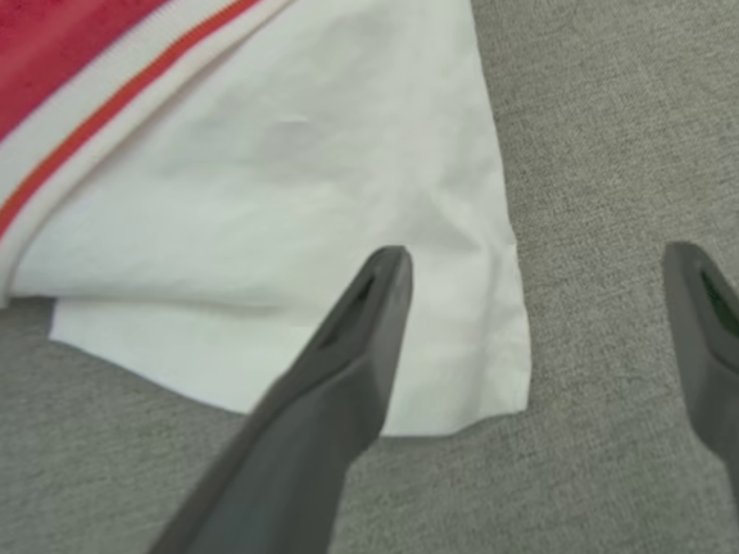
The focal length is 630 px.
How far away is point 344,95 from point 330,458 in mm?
85

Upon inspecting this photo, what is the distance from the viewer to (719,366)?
2.92 inches

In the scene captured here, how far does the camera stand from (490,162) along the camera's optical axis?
0.14 m

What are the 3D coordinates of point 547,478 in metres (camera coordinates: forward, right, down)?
(0.132, 0.037, 0.042)

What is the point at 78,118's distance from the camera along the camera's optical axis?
0.465 ft

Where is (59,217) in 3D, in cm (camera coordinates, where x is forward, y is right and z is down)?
(14.4, -6.2, -1.3)

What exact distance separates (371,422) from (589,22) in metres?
0.14

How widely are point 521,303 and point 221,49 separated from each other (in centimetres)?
8.4

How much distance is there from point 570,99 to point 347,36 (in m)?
0.07

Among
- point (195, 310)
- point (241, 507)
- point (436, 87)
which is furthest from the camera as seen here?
point (195, 310)

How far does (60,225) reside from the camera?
0.474ft

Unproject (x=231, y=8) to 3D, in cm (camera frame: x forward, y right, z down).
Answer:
(13.8, -2.9, -5.7)

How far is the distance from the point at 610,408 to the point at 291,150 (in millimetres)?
90

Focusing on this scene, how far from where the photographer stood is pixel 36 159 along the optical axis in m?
0.14

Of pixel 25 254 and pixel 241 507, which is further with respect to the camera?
pixel 25 254

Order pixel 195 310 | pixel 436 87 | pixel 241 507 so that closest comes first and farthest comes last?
1. pixel 241 507
2. pixel 436 87
3. pixel 195 310

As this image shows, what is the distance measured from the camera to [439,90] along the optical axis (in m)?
0.13

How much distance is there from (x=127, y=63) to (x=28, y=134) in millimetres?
24

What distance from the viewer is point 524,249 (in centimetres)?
15.0

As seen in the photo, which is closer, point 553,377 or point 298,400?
point 298,400

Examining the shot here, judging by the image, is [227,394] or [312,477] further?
[227,394]

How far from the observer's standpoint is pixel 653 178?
5.80 inches

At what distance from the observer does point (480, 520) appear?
5.24 inches
